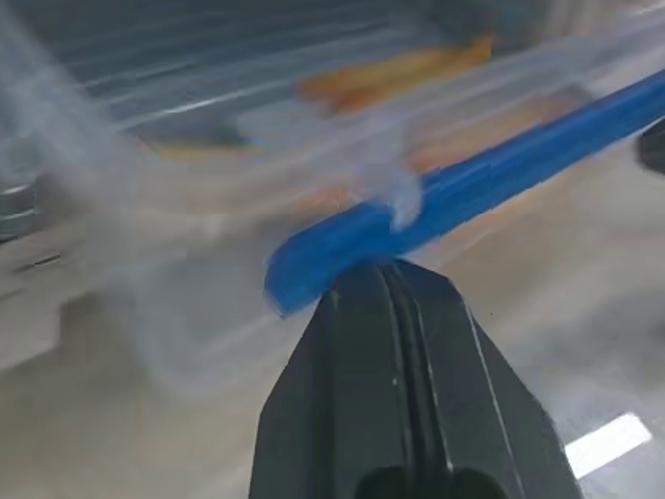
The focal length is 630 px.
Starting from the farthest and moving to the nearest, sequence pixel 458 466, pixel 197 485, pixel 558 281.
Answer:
1. pixel 558 281
2. pixel 197 485
3. pixel 458 466

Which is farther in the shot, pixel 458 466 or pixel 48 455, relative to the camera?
pixel 48 455

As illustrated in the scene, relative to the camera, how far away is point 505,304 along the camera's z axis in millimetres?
203

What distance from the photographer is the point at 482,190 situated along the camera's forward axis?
12.0 centimetres

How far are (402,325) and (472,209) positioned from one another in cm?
5.5

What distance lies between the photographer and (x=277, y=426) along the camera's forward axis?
67 millimetres

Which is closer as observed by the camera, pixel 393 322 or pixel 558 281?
pixel 393 322

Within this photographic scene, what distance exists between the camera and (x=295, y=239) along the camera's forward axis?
101 mm

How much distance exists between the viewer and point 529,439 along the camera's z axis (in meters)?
0.062

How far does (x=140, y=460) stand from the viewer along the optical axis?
151 millimetres

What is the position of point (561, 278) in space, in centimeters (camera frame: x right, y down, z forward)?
(7.9, 1.0, 21.4)

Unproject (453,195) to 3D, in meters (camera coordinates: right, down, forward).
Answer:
(0.022, -0.010, 0.112)

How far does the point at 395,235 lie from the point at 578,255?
0.454 feet

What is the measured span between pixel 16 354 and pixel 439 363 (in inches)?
5.49

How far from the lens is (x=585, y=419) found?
0.562ft

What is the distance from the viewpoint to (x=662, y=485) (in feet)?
0.511

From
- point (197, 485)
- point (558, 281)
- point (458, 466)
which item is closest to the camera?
point (458, 466)

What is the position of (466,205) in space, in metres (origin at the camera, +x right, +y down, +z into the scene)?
(0.025, -0.008, 0.117)

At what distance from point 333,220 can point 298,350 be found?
3.2 cm

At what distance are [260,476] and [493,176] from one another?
0.081 metres

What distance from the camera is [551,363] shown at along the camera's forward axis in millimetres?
186

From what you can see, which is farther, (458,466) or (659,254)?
(659,254)

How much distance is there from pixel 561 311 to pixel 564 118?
7.7 centimetres
